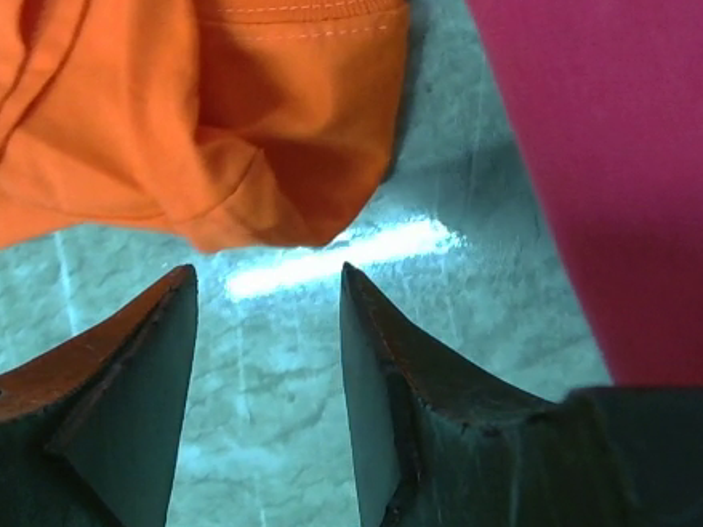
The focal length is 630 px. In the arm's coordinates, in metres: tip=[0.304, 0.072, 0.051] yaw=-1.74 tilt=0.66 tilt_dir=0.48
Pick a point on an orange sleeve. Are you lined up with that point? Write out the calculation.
Orange sleeve: pixel (290, 64)
Where the gripper would land if it went straight down: (306, 245)
Error right in the picture ≈ -0.007 m
Error up in the picture ≈ 0.047 m
Picture right, in the arm's axes = (cos(yaw), sin(yaw)) = (cos(-1.74), sin(-1.74)) = (-0.168, -0.986)
Picture up, in the arm's axes = (-sin(yaw), cos(yaw)) = (0.986, -0.168)
Move = error right × picture right + error up × picture up = -0.007 × (-0.168, -0.986) + 0.047 × (0.986, -0.168) = (0.048, -0.001) m
Goal = tip + move = (0.304, 0.072) + (0.048, -0.001) = (0.352, 0.071) m
Distance to move = √(0.048² + (-0.001)²) = 0.048 m
Lined up (within 0.02 m)? 0.048 ≥ 0.02, so no
